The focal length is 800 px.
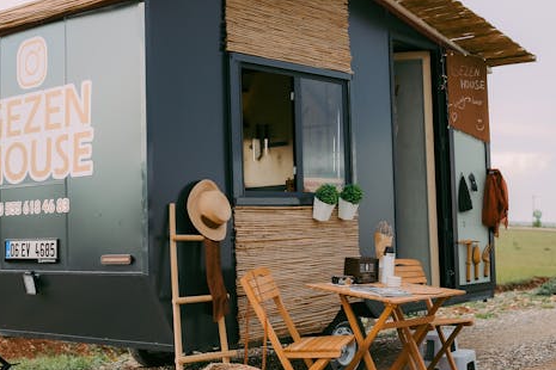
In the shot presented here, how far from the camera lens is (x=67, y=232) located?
588 cm

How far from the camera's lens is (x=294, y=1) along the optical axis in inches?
248

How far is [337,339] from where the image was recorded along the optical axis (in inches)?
215

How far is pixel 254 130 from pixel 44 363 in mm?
3235

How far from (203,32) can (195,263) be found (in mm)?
1599

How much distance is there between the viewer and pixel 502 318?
1146cm

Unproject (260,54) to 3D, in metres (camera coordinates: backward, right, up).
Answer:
(-5.94, -0.13, 0.97)

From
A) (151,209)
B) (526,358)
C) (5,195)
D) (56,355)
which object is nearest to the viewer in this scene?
(151,209)

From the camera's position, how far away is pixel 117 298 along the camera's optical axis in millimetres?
5565

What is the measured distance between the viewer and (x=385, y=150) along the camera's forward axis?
7.25m

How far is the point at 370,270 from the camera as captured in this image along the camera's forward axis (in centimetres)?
632

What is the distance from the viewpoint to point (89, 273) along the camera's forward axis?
5650mm

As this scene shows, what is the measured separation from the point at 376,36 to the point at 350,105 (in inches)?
34.2

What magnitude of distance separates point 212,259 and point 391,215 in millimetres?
2393

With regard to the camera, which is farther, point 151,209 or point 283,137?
point 283,137

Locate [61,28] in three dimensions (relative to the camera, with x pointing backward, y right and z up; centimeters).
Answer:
(-597, -159, 116)

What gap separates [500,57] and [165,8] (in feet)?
15.6

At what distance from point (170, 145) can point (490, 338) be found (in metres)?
5.47

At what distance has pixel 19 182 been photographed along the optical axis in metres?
6.31

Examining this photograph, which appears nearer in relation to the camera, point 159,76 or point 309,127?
point 159,76

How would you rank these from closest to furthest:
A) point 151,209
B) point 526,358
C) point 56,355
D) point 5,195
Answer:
point 151,209 < point 5,195 < point 526,358 < point 56,355

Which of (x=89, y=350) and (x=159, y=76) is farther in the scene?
(x=89, y=350)

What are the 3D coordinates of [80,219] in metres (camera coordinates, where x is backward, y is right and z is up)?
(-5.76, -1.39, -0.24)
